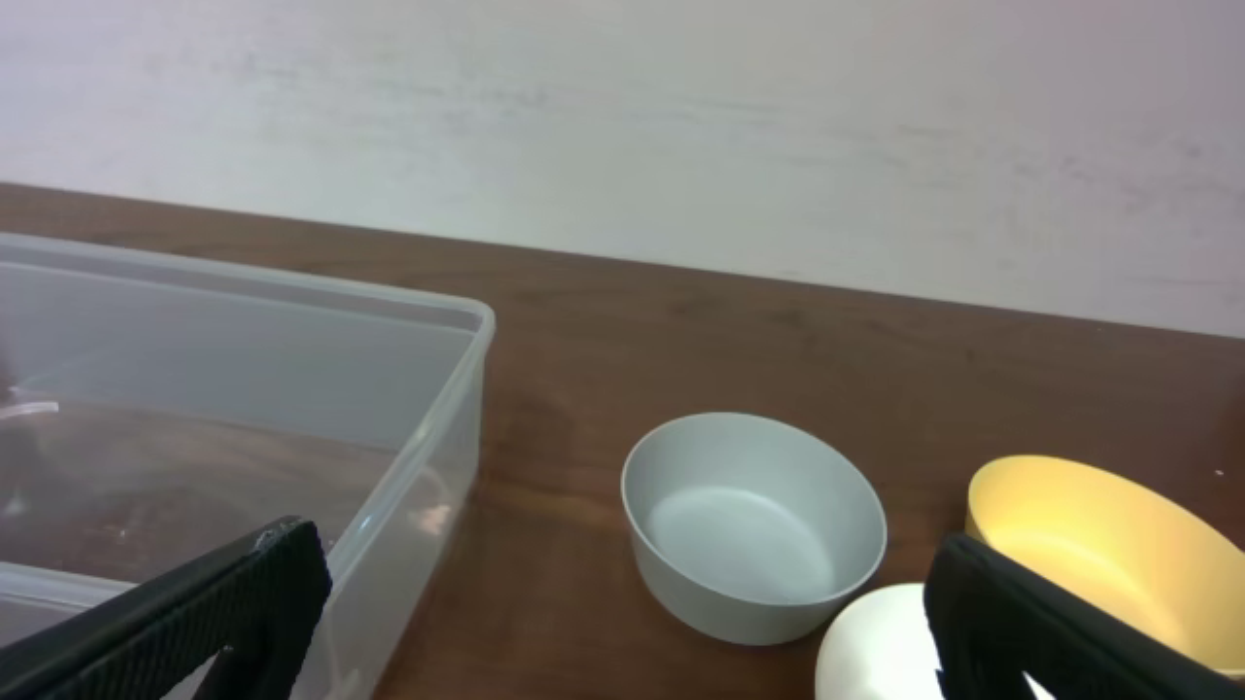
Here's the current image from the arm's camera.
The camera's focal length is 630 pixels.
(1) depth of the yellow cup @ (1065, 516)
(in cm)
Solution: 32.9 cm
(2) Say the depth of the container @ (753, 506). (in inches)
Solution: 13.5 in
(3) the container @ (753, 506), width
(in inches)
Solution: 4.6 in
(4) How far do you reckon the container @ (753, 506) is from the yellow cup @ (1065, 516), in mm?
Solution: 162 mm
